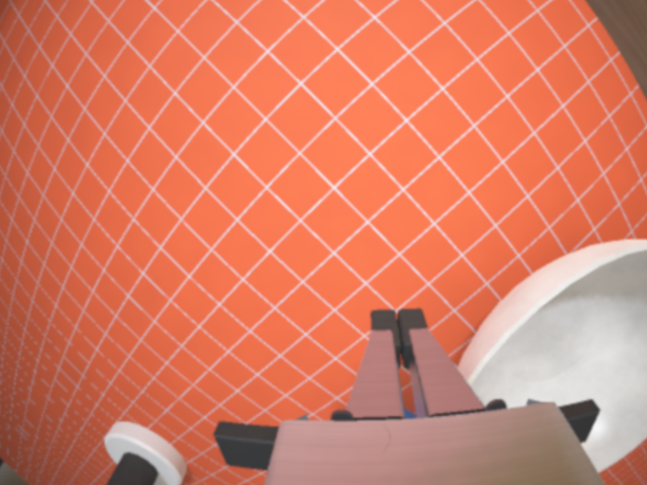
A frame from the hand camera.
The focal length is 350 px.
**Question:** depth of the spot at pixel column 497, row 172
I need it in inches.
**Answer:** Around 6.9 inches.

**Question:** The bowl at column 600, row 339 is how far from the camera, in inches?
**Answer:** Around 7.7 inches.

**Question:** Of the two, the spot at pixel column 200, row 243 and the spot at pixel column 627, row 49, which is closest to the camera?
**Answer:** The spot at pixel column 200, row 243.

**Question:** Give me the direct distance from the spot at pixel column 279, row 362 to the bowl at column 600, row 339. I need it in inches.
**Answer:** Around 9.4 inches.

